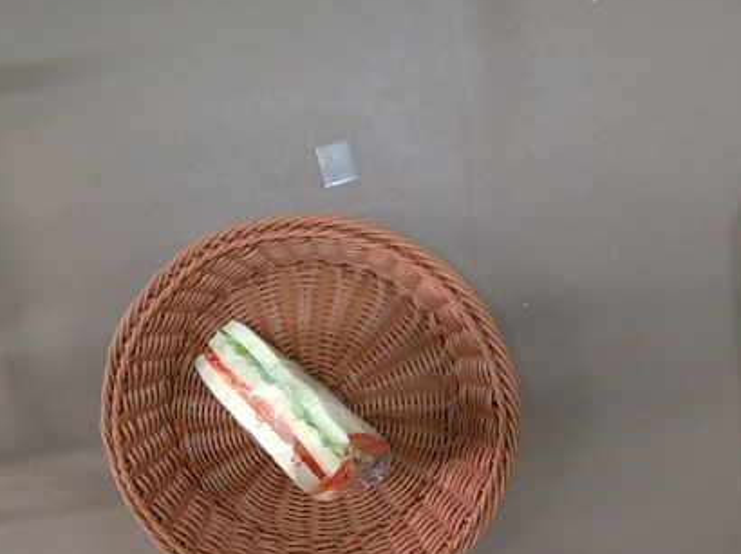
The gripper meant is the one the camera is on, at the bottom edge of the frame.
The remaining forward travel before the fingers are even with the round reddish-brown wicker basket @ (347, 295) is 368 millimetres.
